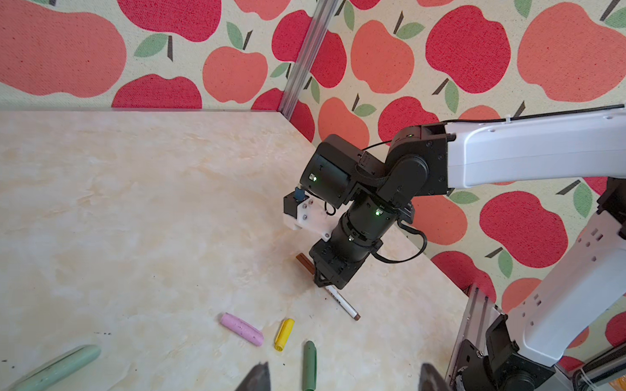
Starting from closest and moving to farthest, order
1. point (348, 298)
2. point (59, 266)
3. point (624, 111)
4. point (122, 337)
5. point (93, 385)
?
point (624, 111) → point (93, 385) → point (122, 337) → point (59, 266) → point (348, 298)

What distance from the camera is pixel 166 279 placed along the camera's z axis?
377 mm

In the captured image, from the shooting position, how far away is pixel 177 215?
17.95 inches

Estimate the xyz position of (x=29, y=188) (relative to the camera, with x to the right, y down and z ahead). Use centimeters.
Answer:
(-34.3, -0.6, 39.1)

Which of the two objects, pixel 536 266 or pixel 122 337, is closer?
pixel 122 337

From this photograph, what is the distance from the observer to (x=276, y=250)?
1.608ft

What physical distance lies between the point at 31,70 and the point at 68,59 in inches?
1.94

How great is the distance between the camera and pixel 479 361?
0.418m

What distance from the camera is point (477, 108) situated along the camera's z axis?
0.620 m

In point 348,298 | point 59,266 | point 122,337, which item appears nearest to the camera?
point 122,337

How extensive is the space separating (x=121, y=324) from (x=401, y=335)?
39.6cm

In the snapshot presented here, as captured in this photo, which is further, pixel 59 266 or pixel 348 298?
pixel 348 298

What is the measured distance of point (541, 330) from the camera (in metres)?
0.327

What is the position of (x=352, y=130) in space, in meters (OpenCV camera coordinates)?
(0.116, -0.173, 0.827)

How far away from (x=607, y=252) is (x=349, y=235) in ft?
0.925

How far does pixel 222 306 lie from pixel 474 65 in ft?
2.165

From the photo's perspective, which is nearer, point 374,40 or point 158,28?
point 158,28

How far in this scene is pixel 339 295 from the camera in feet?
1.524

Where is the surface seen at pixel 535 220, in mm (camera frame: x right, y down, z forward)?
(497, 52, 586)

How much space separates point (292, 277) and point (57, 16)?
49.7 centimetres

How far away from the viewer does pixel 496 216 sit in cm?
63.3

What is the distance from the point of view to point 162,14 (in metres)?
0.567

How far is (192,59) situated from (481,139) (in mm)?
607
